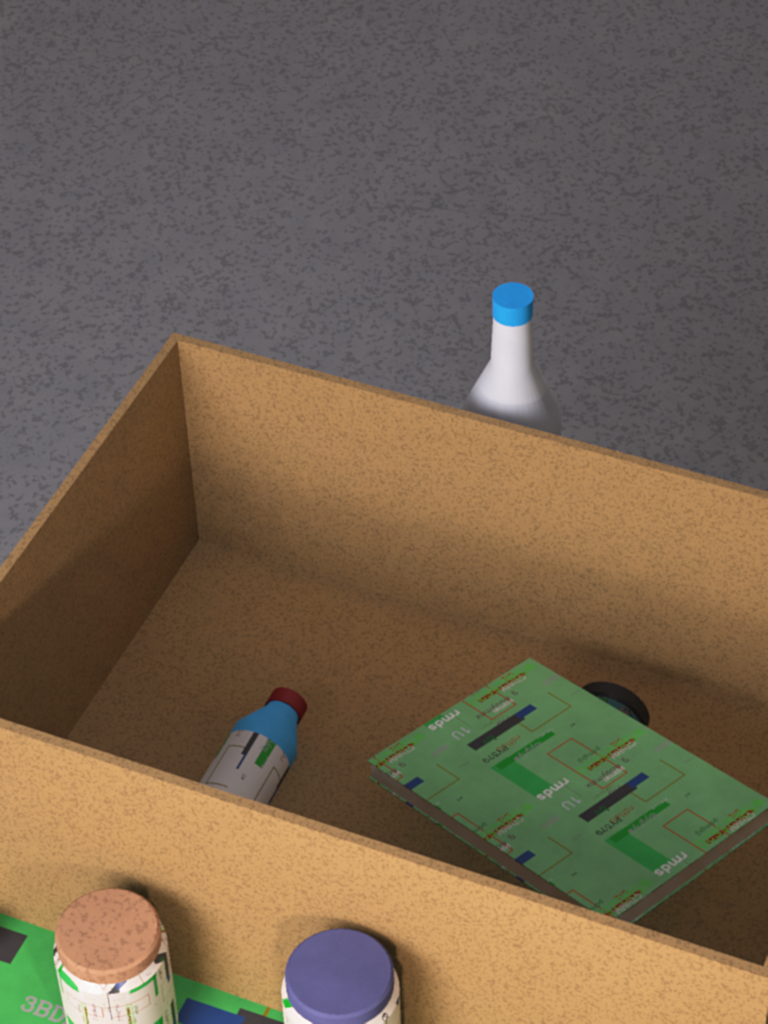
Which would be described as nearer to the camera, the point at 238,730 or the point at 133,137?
the point at 238,730

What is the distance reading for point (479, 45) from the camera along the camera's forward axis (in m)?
3.856

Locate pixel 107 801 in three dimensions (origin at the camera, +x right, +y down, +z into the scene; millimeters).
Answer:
(-183, 192, 1686)

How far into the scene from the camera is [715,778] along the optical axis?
1794 millimetres

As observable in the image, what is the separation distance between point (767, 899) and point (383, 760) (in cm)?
29.3

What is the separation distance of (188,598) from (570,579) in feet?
1.046

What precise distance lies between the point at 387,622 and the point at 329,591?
0.059m

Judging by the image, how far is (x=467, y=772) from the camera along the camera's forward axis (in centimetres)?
181.9

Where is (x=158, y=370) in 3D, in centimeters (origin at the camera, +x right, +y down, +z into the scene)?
(-17.1, -10.7, 193.3)

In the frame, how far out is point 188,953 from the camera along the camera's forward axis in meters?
1.775

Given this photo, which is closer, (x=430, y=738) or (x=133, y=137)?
(x=430, y=738)

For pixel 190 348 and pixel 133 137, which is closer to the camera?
pixel 190 348

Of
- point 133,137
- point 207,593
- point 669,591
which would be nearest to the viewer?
point 669,591

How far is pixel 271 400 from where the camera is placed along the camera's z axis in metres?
1.955

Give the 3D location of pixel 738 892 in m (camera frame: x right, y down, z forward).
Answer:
(0.255, 0.274, 1.835)

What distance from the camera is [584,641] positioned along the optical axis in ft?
6.546

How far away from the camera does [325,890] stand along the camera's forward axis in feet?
5.420

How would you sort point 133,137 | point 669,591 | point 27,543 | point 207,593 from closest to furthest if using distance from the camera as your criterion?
1. point 27,543
2. point 669,591
3. point 207,593
4. point 133,137

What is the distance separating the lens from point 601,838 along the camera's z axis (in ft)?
5.743

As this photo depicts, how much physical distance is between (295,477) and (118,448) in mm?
165

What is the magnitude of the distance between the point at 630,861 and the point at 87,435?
5.446ft

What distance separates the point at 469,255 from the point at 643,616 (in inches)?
63.47

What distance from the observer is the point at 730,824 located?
1.753 meters
